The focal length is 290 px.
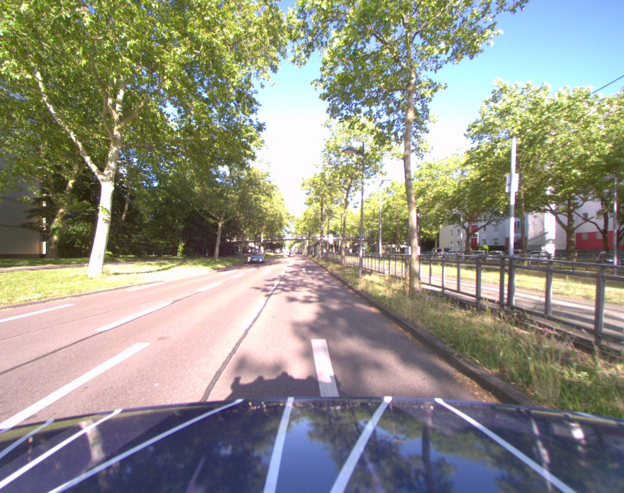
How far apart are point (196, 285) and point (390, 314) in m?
10.5

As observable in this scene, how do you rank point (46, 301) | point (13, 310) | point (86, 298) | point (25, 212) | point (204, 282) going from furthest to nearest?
point (25, 212) > point (204, 282) > point (86, 298) > point (46, 301) > point (13, 310)

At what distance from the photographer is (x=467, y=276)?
16270mm

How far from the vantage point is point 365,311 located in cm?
771

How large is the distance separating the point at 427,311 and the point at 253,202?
105 feet

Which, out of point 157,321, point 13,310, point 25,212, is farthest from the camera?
point 25,212

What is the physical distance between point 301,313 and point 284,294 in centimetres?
328

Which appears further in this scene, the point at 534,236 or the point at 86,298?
the point at 534,236

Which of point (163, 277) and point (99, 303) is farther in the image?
point (163, 277)

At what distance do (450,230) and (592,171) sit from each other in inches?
2174

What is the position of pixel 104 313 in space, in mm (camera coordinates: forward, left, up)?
(7735, 5939, -1919)

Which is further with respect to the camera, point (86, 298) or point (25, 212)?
point (25, 212)

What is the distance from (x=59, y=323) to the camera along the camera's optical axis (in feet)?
21.8

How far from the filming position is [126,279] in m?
13.8

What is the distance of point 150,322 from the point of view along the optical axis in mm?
6829

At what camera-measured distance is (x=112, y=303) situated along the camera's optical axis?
9252 mm

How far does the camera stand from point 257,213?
138 ft

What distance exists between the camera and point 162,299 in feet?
33.0

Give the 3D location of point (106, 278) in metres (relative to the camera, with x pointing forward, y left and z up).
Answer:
(12.94, 9.82, -1.54)

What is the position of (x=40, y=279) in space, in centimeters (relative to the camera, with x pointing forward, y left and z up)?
(1122, 1143, -138)

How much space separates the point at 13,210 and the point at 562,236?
68.9 metres

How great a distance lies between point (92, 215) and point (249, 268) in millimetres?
16290

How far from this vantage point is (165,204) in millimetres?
43349
